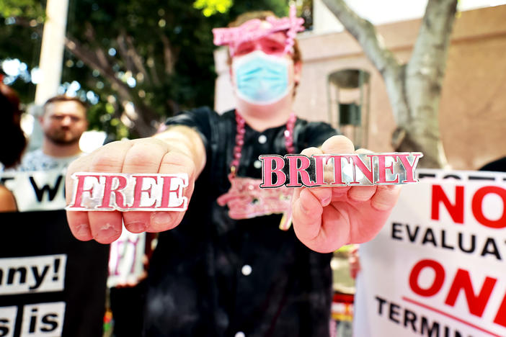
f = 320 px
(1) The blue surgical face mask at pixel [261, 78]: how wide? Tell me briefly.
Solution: Close to 15 centimeters.
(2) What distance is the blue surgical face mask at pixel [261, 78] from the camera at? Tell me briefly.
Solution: Around 84 centimeters.
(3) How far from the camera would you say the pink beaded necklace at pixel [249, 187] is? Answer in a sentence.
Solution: The camera is 81 centimeters from the pink beaded necklace at pixel [249, 187].
